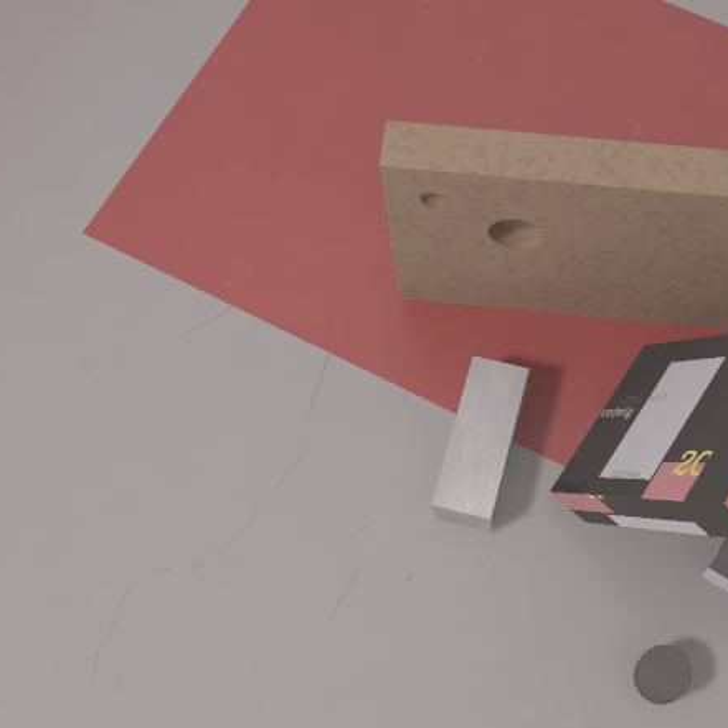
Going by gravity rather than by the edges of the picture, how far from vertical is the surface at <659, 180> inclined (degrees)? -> 88 degrees
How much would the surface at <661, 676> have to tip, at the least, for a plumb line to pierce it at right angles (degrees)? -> 0 degrees
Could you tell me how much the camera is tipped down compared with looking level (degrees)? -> 66 degrees
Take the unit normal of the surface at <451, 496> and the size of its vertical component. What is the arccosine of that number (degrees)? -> 0 degrees
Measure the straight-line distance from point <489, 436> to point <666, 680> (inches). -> 5 inches
